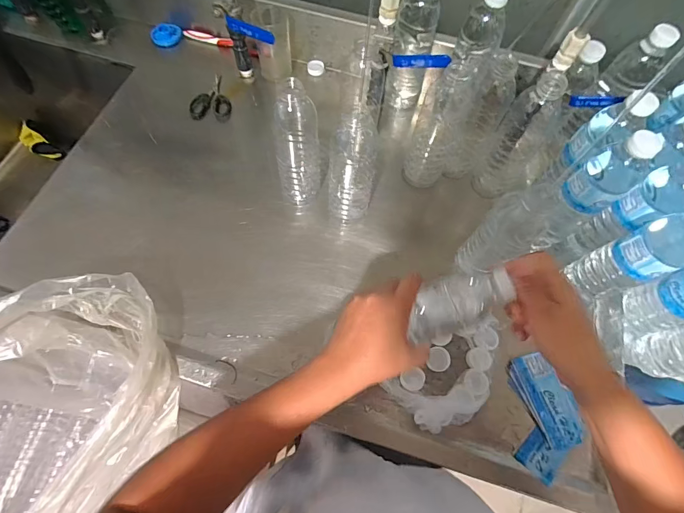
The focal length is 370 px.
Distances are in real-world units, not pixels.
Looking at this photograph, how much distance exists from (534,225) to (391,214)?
280 millimetres

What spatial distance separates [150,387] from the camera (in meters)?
0.439

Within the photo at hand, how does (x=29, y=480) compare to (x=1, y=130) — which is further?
(x=1, y=130)

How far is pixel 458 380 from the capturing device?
0.479m

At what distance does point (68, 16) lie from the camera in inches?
27.68

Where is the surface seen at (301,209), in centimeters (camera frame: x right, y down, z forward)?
(-6.8, -7.8, 60.9)

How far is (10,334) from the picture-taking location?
19.35 inches

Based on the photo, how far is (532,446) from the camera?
1.494 ft

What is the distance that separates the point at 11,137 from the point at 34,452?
0.901 metres

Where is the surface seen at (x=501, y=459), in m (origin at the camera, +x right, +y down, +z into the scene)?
(0.195, 0.250, 0.450)

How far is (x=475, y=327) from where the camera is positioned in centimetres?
50.3

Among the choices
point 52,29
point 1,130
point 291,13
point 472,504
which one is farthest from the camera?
point 1,130

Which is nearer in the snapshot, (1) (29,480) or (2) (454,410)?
(2) (454,410)

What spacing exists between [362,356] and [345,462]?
0.535 feet

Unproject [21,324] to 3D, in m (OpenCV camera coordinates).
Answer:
(-0.424, 0.090, 0.485)

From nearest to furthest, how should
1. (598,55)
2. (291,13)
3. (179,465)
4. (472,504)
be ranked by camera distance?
(179,465) → (472,504) → (598,55) → (291,13)

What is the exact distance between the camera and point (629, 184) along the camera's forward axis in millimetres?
433

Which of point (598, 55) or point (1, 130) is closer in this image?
point (598, 55)

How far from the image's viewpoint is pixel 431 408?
17.95 inches

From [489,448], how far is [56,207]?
0.738 m

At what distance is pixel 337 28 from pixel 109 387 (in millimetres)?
665

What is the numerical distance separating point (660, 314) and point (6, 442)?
110.5 cm

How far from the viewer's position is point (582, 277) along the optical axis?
528 millimetres
